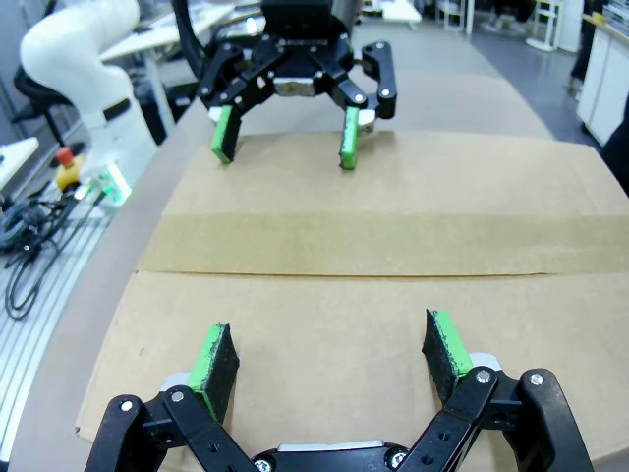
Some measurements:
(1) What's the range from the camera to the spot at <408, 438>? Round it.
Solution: Its depth is about 4 inches.
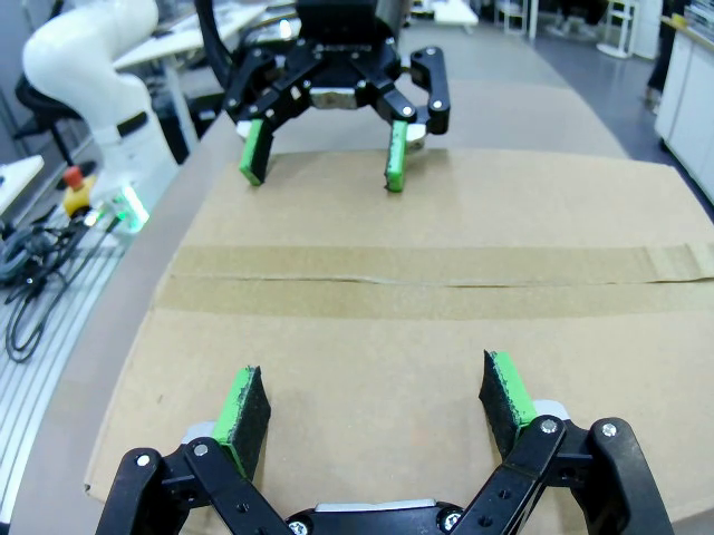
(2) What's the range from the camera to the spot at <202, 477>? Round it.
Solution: Its depth is about 3 inches.
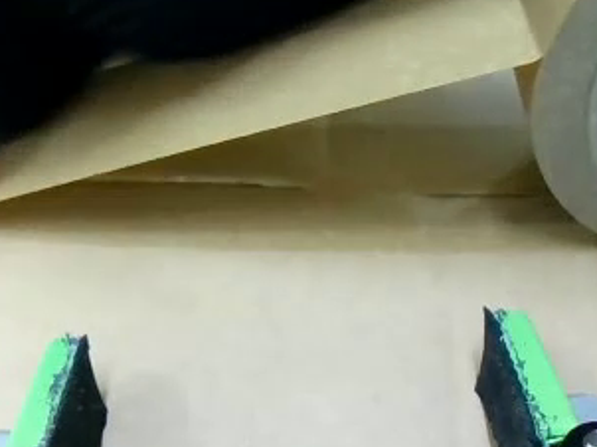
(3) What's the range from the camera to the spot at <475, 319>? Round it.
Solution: Its depth is about 6 inches.
